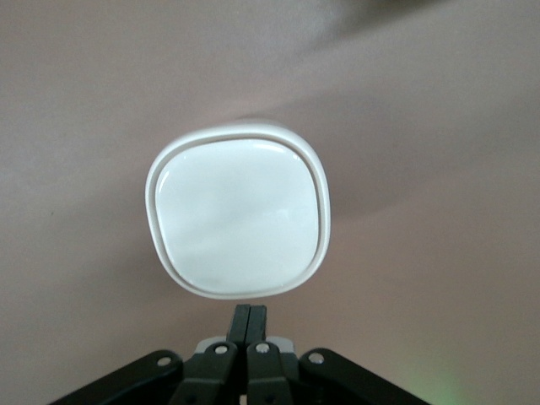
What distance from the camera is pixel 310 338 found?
0.421 metres

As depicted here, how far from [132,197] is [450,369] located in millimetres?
469

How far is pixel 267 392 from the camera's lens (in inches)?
3.12

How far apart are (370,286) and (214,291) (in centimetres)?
21.5

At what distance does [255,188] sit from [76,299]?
313mm

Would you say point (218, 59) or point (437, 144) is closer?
point (218, 59)

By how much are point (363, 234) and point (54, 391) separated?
1.532 ft

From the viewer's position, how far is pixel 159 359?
102 mm

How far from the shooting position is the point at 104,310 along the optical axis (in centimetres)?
40.2

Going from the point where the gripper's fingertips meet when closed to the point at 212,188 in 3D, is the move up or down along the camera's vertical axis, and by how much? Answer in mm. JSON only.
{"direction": "up", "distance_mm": 63}

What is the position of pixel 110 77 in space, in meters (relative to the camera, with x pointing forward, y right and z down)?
(0.315, -0.159, -0.123)

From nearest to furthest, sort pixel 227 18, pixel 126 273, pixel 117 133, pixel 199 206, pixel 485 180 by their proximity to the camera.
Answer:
pixel 199 206, pixel 227 18, pixel 117 133, pixel 485 180, pixel 126 273

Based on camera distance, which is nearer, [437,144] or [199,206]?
[199,206]

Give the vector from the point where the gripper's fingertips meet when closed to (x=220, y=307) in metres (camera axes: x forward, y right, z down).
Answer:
(0.248, -0.056, 0.076)

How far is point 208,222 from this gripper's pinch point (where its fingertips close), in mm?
97

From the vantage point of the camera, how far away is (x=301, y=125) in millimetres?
332

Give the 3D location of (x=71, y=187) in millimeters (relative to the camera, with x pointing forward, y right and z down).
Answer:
(350, -220, -17)

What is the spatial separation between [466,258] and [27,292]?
0.531 m

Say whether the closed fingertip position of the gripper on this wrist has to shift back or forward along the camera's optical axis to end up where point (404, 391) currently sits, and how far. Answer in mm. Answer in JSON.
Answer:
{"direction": "back", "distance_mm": 68}

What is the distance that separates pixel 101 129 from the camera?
0.331 m

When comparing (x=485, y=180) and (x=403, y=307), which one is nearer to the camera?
(x=485, y=180)

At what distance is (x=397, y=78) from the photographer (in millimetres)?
318

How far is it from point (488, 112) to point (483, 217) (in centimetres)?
11.7

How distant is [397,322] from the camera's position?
0.414m

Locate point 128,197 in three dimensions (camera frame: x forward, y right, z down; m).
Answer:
(0.355, -0.159, -0.006)

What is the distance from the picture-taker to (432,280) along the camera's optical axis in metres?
0.395

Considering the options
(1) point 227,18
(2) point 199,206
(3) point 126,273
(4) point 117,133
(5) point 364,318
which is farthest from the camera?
(5) point 364,318
